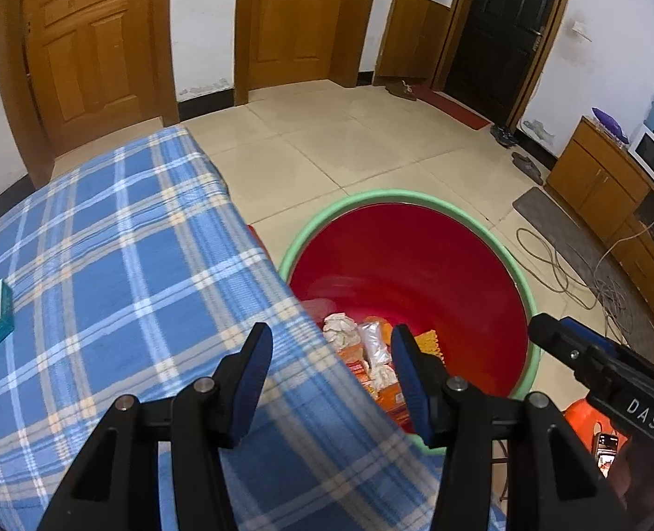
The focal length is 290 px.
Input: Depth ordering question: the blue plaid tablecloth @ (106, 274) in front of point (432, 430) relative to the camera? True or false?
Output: false
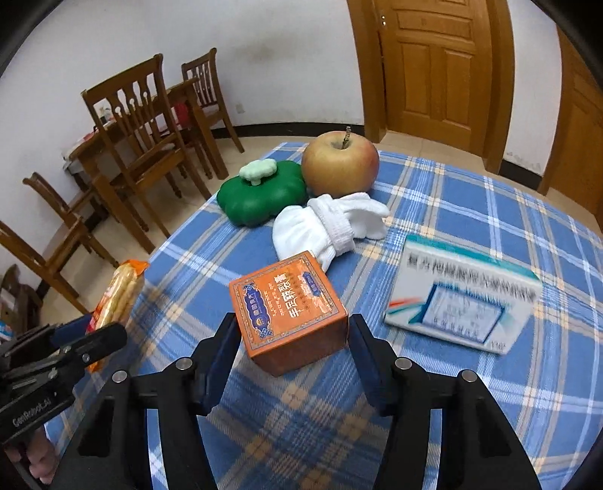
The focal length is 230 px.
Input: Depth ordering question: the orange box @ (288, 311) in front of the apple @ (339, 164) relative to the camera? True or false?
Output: true
